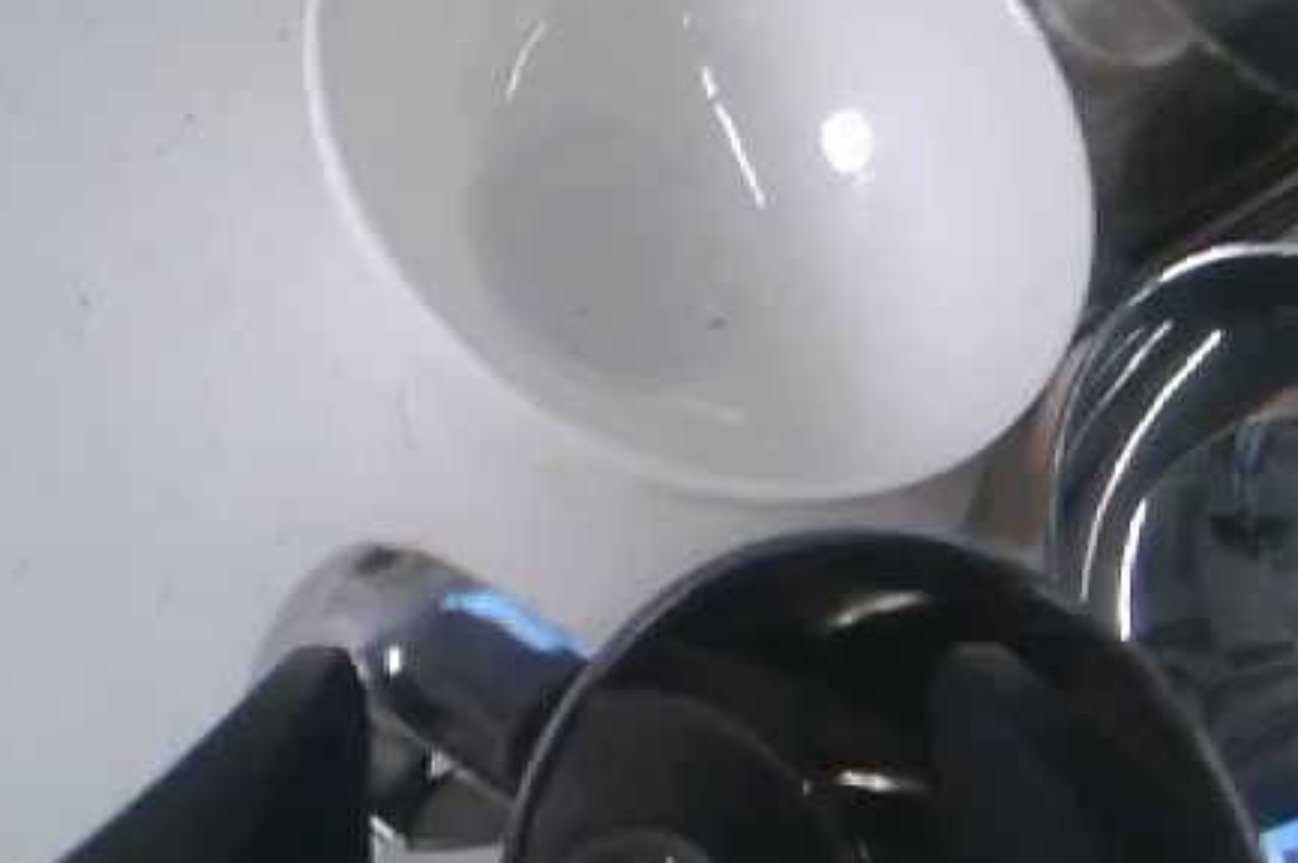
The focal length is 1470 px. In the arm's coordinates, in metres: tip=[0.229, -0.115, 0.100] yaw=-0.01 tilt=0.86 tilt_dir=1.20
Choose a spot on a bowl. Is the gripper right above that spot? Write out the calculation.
Bowl: at (690, 118)
Where the gripper would land: (592, 777)
Error right in the picture: about 0.046 m
Error up in the picture: about 0.127 m
Picture right, in the arm's axes = (cos(yaw), sin(yaw)) = (cos(-0.01), sin(-0.01)) = (1.000, -0.010)
Picture up, in the arm's axes = (-sin(yaw), cos(yaw)) = (0.010, 1.000)
Move = error right * picture right + error up * picture up = 0.046 * (1.000, -0.010) + 0.127 * (0.010, 1.000) = (0.047, 0.127) m
New position = tip + move = (0.229, -0.115) + (0.047, 0.127) = (0.276, 0.012) m
Length of the move = sqrt(0.047^2 + 0.127^2) = 0.135 m
Lined up (within 0.02 m)? 0.135 >= 0.02, so no
